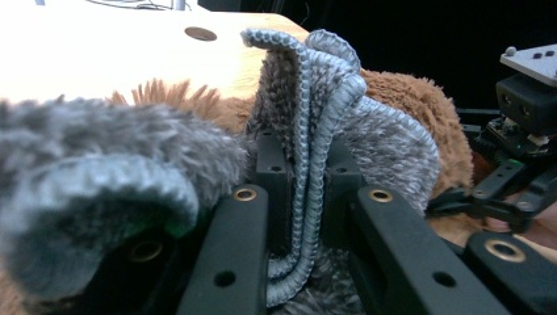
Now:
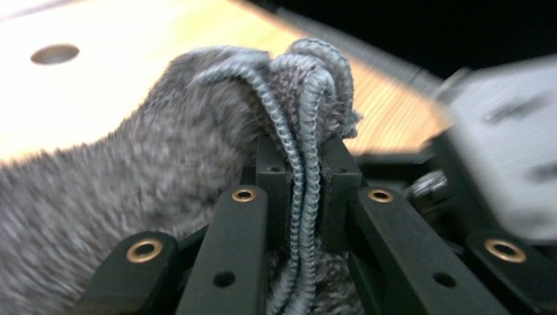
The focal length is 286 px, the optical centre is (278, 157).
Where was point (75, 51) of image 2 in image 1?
[214, 37]
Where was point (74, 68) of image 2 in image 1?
[210, 47]
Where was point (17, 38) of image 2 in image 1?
[176, 21]
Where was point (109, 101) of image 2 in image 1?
[239, 70]
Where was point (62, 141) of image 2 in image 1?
[209, 81]
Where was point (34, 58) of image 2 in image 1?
[186, 31]
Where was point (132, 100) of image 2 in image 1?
[254, 74]
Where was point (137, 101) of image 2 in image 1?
[258, 76]
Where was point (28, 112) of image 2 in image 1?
[186, 60]
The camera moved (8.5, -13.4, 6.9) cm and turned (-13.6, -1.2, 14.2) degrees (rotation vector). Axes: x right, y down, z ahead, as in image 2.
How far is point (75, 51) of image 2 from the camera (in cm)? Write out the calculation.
In image 1: (214, 37)
Lens distortion: small
Corrected for the turn = (214, 37) rotated by (13.6, 1.2, -14.2) degrees = (172, -29)
Disparity in x = 172 - 75 = 97 px
Pixels from centre = 172 - 278 = -106 px
Depth = (focal length * move right - pixels from centre * move ahead) / disparity = (286 * 8.5 - (-106) * 6.9) / 97 = (2431 - (-731.4)) / 97 = 3162.4 / 97 = 32.6 cm
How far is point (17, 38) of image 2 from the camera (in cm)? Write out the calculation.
In image 1: (176, 21)
Lens distortion: small
Corrected for the turn = (176, 21) rotated by (13.6, 1.2, -14.2) degrees = (125, -37)
Disparity in x = 125 - 17 = 108 px
Pixels from centre = 125 - 278 = -153 px
Depth = (focal length * move right - pixels from centre * move ahead) / disparity = (286 * 8.5 - (-153) * 6.9) / 108 = (2431 - (-1055.7)) / 108 = 3486.7 / 108 = 32.3 cm
